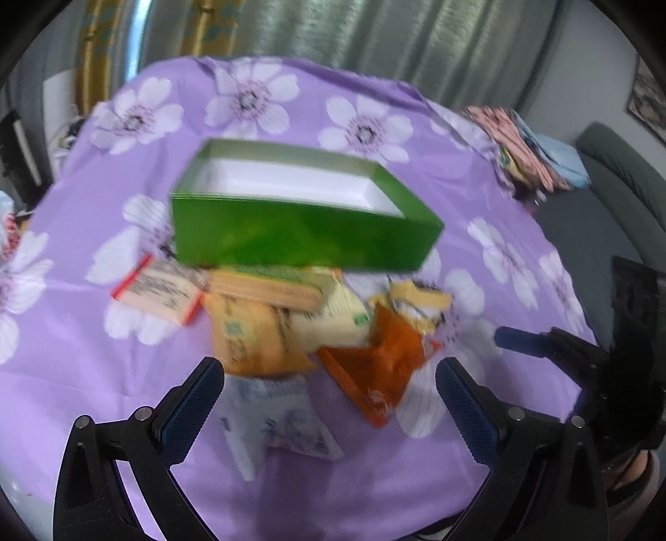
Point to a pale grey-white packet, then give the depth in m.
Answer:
(279, 420), 0.131 m

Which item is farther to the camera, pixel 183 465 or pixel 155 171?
pixel 155 171

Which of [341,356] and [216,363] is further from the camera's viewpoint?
[341,356]

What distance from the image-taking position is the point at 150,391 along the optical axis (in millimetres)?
152

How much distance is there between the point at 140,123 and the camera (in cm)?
39.3

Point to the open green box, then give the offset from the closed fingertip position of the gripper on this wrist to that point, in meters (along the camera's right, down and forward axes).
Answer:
(299,233), offset (-0.027, -0.080, 0.092)

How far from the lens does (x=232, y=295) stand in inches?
8.13

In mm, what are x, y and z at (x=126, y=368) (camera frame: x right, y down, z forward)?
(-170, 70, 155)

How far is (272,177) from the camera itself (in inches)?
14.36

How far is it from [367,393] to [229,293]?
0.139 meters

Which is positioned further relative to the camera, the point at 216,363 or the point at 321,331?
the point at 321,331

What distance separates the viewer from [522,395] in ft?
0.780

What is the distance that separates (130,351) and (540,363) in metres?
0.512

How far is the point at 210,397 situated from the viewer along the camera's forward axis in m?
0.088

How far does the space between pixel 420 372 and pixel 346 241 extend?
0.146 metres

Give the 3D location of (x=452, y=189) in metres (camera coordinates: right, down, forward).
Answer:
(0.318, -0.250, 0.584)

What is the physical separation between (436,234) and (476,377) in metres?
0.167

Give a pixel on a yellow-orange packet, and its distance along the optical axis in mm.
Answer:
(254,333), 183 mm

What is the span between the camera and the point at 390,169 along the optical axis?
1.727ft

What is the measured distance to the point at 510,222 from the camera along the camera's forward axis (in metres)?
0.632

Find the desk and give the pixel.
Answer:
[83,333]
